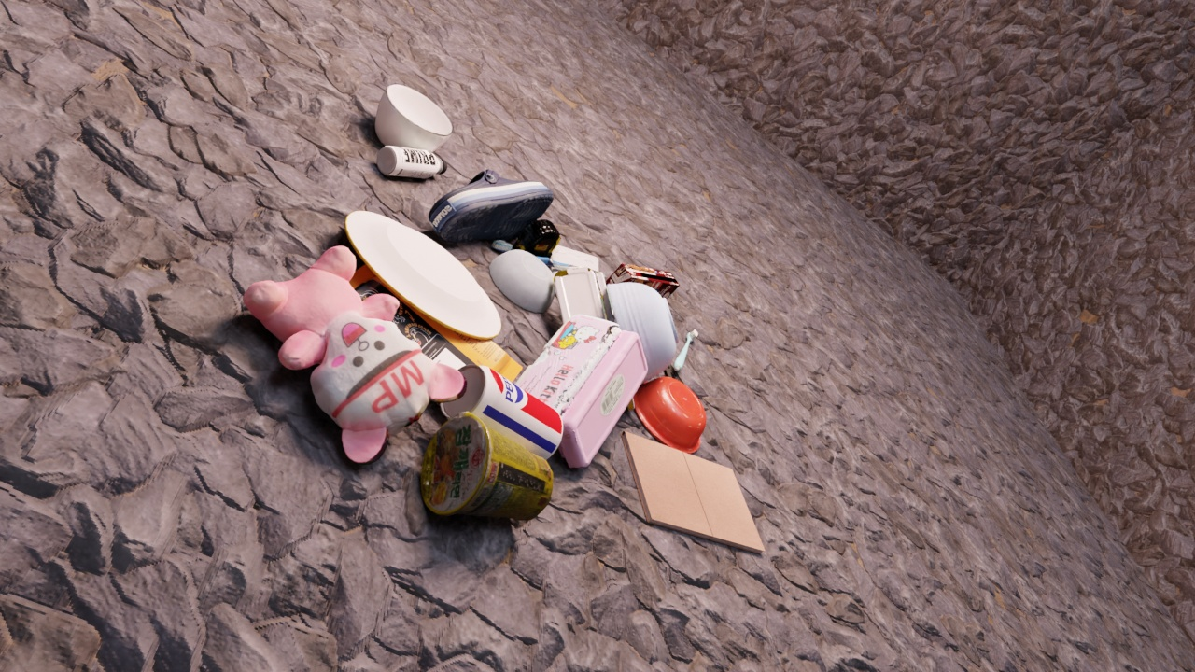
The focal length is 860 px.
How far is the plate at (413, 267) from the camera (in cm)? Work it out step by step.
Endpoints: (351, 212), (496, 336)
Actual size ≈ 23.3 cm
Apparent size = sqrt((496 - 351)^2 + (336 - 212)^2) = 191 px
Distance = focal length * actual size / apparent size = 860 * 23.3 / 191 = 104.9 cm
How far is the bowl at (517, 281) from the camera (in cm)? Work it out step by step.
Endpoints: (489, 273), (553, 273)
Actual size ≈ 9.2 cm
Apparent size = 553 - 489 = 64 px
Distance = focal length * actual size / apparent size = 860 * 9.2 / 64 = 123.6 cm
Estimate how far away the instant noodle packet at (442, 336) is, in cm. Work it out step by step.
Endpoints: (351, 279), (516, 377)
Actual size ≈ 22.0 cm
Apparent size = sqrt((516 - 351)^2 + (377 - 279)^2) = 192 px
Distance = focal length * actual size / apparent size = 860 * 22.0 / 192 = 98.5 cm
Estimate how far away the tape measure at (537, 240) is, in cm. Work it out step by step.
Endpoints: (520, 232), (557, 245)
Actual size ≈ 5.9 cm
Apparent size = sqrt((557 - 520)^2 + (245 - 232)^2) = 39 px
Distance = focal length * actual size / apparent size = 860 * 5.9 / 39 = 130.1 cm
